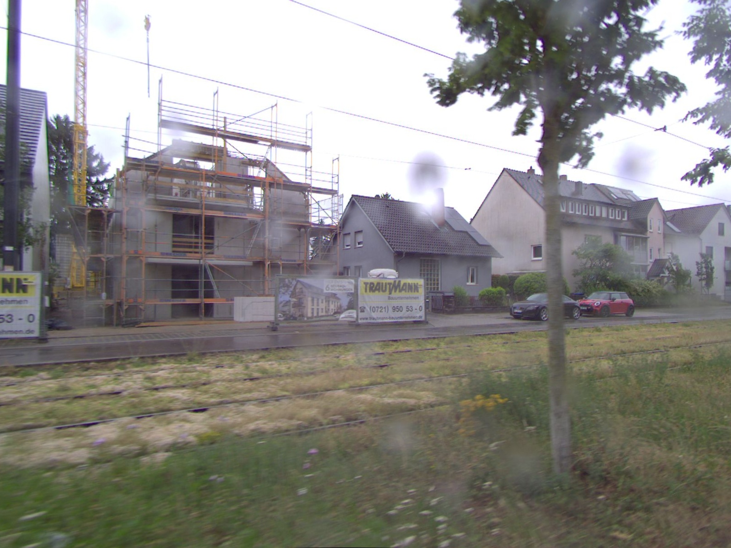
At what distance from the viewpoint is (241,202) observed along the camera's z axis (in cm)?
2274

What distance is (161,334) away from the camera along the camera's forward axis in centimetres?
1351

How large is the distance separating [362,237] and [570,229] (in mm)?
19043

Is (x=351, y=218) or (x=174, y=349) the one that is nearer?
(x=174, y=349)

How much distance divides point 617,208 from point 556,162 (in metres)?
46.9

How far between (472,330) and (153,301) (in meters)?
15.9

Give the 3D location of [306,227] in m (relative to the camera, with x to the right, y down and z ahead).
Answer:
(-3.52, -2.67, 26.58)

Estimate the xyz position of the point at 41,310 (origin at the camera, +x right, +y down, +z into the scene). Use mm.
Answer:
(-9233, 998, 12432)

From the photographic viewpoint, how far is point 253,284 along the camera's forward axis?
81.2 ft

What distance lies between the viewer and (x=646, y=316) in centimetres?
1930

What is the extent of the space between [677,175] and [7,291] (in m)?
15.8

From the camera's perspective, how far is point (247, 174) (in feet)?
74.5

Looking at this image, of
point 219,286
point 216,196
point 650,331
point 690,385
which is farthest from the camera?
point 219,286

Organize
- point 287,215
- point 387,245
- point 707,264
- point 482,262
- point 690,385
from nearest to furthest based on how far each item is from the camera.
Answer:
point 690,385
point 287,215
point 387,245
point 482,262
point 707,264

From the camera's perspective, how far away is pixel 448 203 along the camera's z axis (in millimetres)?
38112

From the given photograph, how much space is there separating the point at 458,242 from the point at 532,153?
98.3ft

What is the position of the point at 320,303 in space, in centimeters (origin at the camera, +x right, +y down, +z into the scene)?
(-174, 110, 1737)

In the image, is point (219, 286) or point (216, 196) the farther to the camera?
point (219, 286)

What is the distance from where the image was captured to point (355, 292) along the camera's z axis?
59.4ft

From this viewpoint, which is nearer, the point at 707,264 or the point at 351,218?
the point at 351,218

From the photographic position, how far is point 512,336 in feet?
45.3

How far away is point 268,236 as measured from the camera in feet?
83.1

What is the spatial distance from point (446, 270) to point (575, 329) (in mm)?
16350
